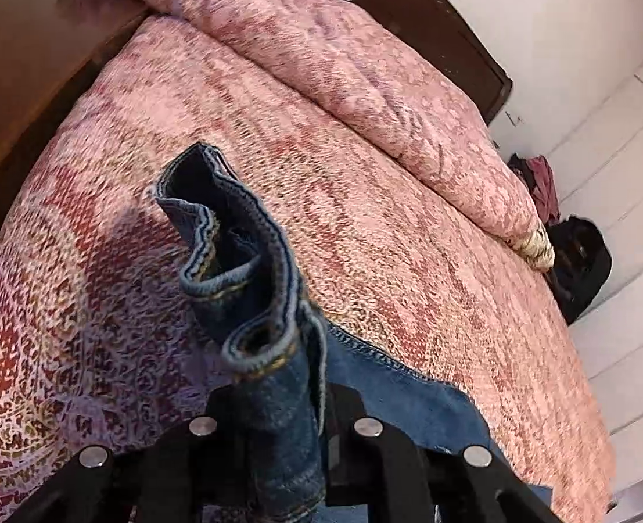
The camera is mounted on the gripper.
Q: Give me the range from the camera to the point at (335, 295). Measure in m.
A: around 0.300 m
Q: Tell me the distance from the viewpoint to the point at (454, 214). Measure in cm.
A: around 81.3 cm
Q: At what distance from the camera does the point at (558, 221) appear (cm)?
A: around 225.9 cm
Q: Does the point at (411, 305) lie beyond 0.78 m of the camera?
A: no
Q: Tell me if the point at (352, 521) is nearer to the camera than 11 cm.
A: no
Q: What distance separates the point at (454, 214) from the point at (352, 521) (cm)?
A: around 75.5 cm
